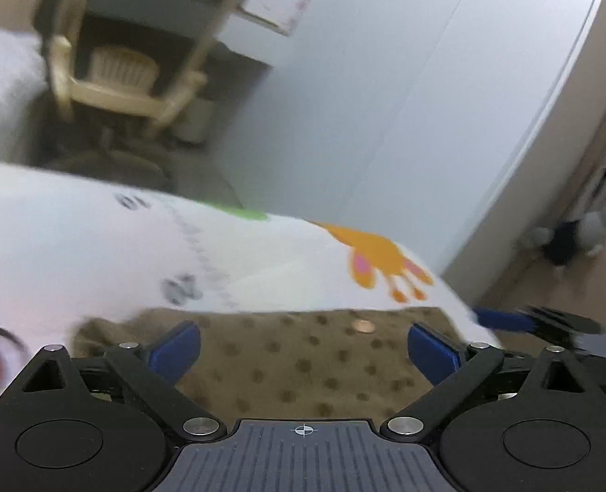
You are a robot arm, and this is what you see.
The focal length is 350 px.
the spot at pixel 573,331 camera distance: 23.0 cm
farthest of the spot at pixel 196,242 and the spot at pixel 597,314: The spot at pixel 597,314
depth of the spot at pixel 85,241: 24.8 cm
